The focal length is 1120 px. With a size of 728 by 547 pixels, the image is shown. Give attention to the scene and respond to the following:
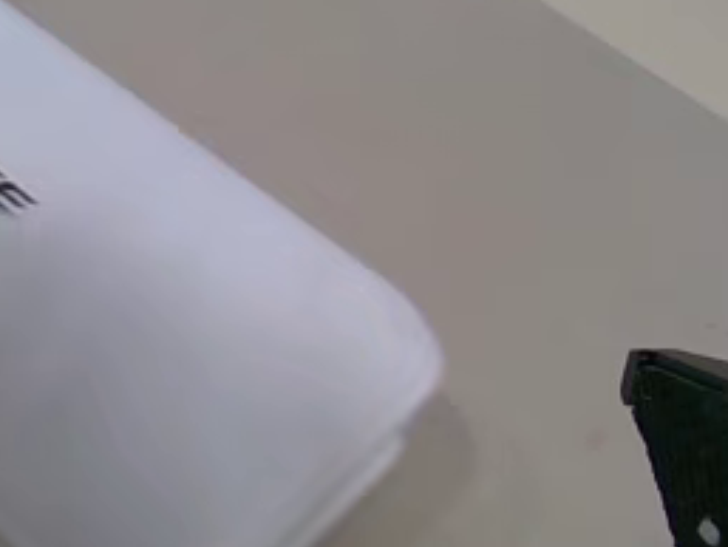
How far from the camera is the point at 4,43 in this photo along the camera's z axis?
0.19 meters

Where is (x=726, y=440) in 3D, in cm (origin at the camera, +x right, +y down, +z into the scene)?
(2.7, 1.3, 9.2)

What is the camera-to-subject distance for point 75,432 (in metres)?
0.14

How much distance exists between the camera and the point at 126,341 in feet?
0.51

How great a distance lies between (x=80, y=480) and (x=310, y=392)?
3.8cm

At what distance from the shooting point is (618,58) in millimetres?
326

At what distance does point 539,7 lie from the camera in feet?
1.09

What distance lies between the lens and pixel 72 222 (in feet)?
0.55

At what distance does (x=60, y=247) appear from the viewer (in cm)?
16.4

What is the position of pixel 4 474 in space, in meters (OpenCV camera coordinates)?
(-0.044, 0.025, 0.134)

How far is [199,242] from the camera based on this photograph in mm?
175

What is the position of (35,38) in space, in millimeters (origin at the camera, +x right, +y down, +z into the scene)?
(-60, -43, 199)

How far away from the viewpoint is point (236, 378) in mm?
159
